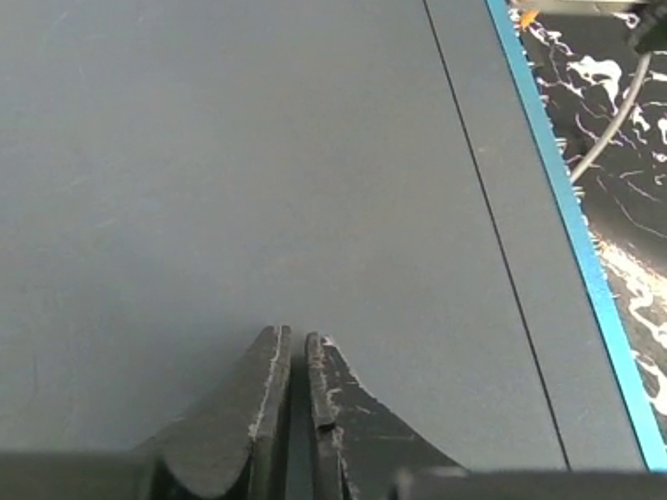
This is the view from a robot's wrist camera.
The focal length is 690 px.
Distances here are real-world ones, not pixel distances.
**Question:** What distance separates the spot at (234,30) from the spot at (461,185)?
**Answer:** 74 mm

**Question:** Can you measure the spot at (488,300) to the spot at (132,430)?
**Answer:** 83 mm

**Question:** Which would the camera see as farther away: the spot at (537,117) or the spot at (132,430)?
**Answer:** the spot at (537,117)

